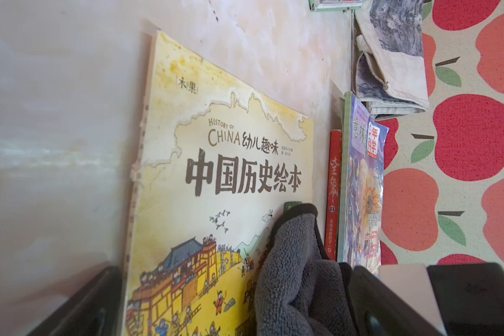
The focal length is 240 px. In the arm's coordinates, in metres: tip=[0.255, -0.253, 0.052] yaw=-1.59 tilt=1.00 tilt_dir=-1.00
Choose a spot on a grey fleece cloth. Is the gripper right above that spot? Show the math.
Grey fleece cloth: pixel (304, 319)
Spot straight below the gripper: (176, 251)
Gap right in the image: about 0.069 m
Gap up in the image: about -0.052 m
Image right, in the arm's axes = (cos(yaw), sin(yaw)) = (cos(-1.59), sin(-1.59)) = (-0.019, -1.000)
Image up, in the arm's axes = (-sin(yaw), cos(yaw)) = (1.000, -0.019)
Move = gap right * image right + gap up * image up = 0.069 * (-0.019, -1.000) + (-0.052) * (1.000, -0.019) = (-0.053, -0.068) m
Goal = tip + move = (0.255, -0.253) + (-0.053, -0.068) = (0.202, -0.321) m
Distance to move = sqrt((-0.053)^2 + (-0.068)^2) = 0.086 m
Lined up (within 0.02 m)? 0.086 >= 0.02, so no
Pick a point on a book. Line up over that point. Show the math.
Book: pixel (224, 163)
Spot straight below the gripper: (176, 251)
Gap right in the image: about 0.038 m
Gap up in the image: about 0.040 m
Image right, in the arm's axes = (cos(yaw), sin(yaw)) = (cos(-1.59), sin(-1.59)) = (-0.019, -1.000)
Image up, in the arm's axes = (-sin(yaw), cos(yaw)) = (1.000, -0.019)
Move = gap right * image right + gap up * image up = 0.038 * (-0.019, -1.000) + 0.040 * (1.000, -0.019) = (0.039, -0.039) m
Goal = tip + move = (0.255, -0.253) + (0.039, -0.039) = (0.294, -0.292) m
Distance to move = sqrt(0.039^2 + (-0.039)^2) = 0.055 m
Lined up to begin with (within 0.02 m)? 0.055 >= 0.02, so no
